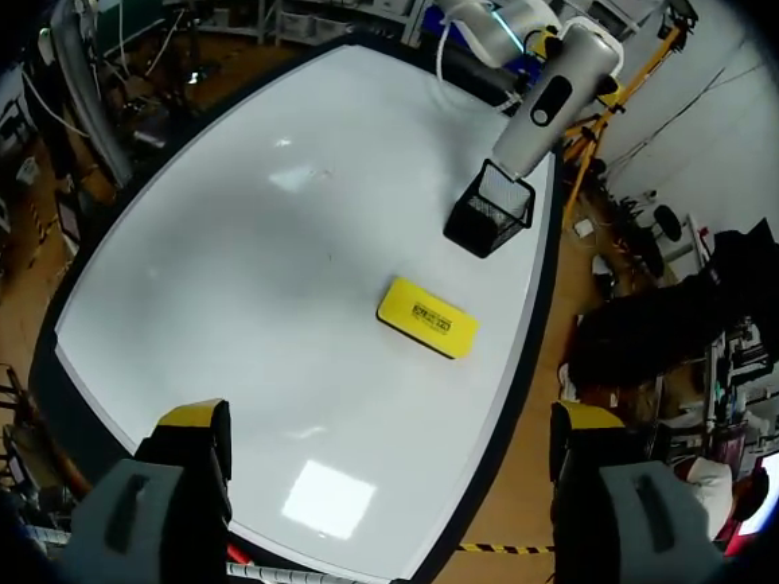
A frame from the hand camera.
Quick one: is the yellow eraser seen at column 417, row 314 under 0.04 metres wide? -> nope
